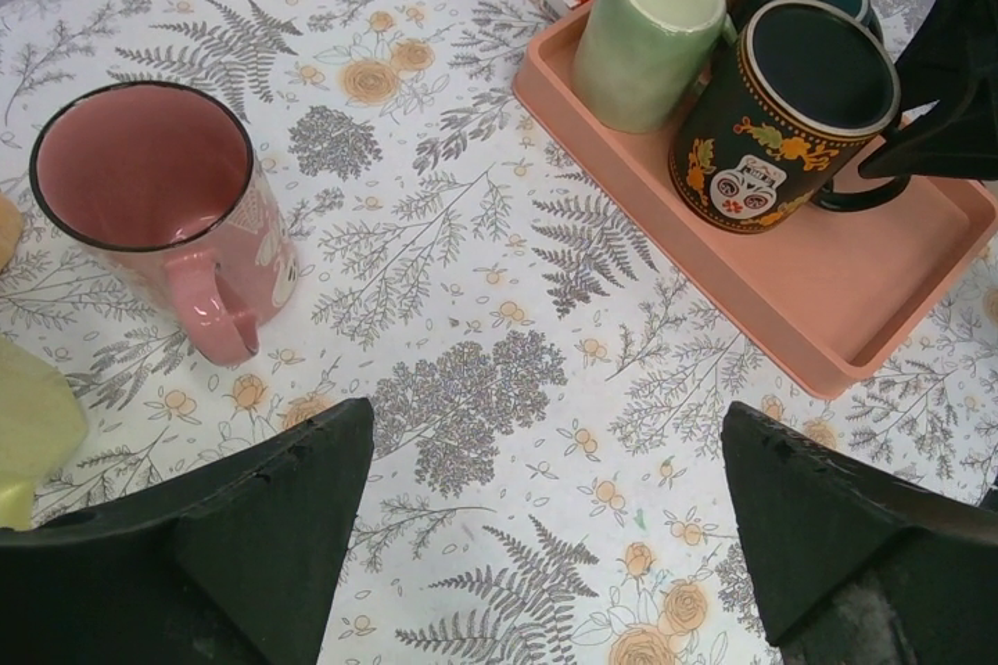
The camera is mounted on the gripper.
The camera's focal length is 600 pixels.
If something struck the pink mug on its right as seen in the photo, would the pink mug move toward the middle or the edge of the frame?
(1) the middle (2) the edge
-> 2
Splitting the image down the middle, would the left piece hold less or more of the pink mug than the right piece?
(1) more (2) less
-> 1
